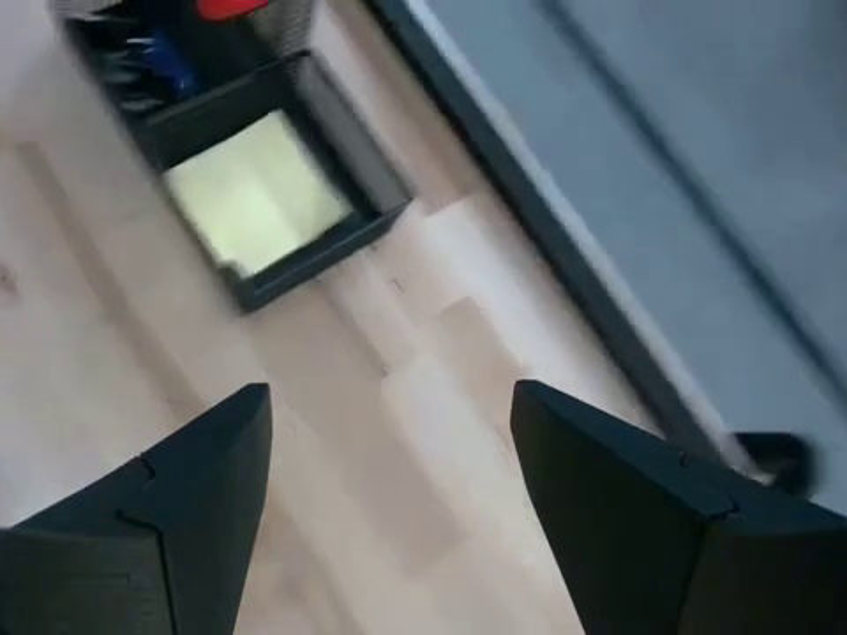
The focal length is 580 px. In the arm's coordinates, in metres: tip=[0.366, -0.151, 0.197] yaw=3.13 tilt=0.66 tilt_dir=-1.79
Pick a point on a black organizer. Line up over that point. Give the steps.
Black organizer: pixel (265, 76)
Where the gripper would land: (309, 459)
Error right in the picture ≈ -0.034 m
Error up in the picture ≈ 0.204 m
Picture right, in the arm's axes = (cos(yaw), sin(yaw)) = (cos(3.13), sin(3.13)) = (-1.000, 0.012)
Picture up, in the arm's axes = (-sin(yaw), cos(yaw)) = (-0.012, -1.000)
Move = error right · picture right + error up · picture up = -0.034 · (-1.000, 0.012) + 0.204 · (-0.012, -1.000) = (0.032, -0.204) m
Target = tip + move = (0.366, -0.151) + (0.032, -0.204) = (0.398, -0.355) m
Length of the move = √(0.032² + (-0.204)²) = 0.206 m
Lined up before moving (within 0.02 m)? 0.206 ≥ 0.02, so no
